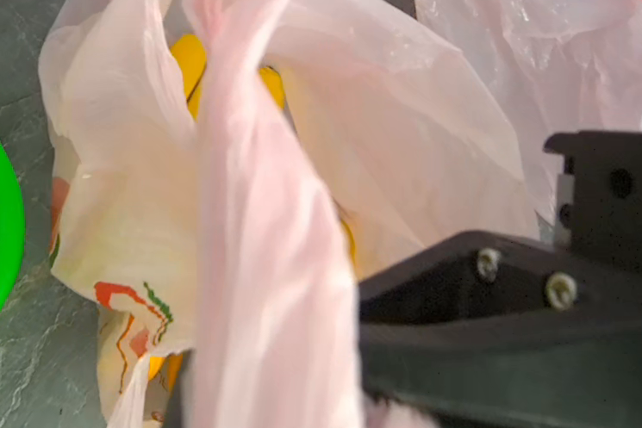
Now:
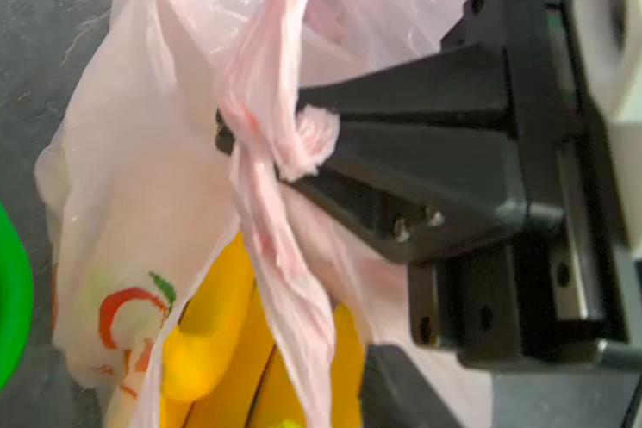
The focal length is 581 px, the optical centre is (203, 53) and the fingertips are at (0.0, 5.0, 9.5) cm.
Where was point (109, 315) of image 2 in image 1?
[105, 294]
